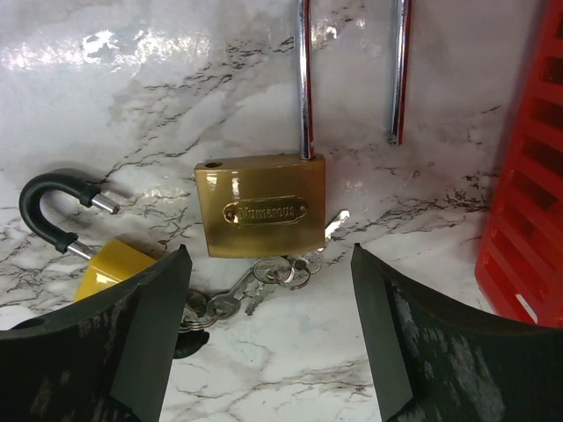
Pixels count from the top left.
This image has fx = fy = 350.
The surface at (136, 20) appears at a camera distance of 13.4 cm.
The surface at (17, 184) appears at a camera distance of 16.0 cm.
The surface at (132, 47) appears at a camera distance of 13.8 cm.
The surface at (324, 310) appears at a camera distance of 20.2 cm.
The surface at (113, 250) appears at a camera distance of 16.1 cm.
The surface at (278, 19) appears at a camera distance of 13.6 cm.
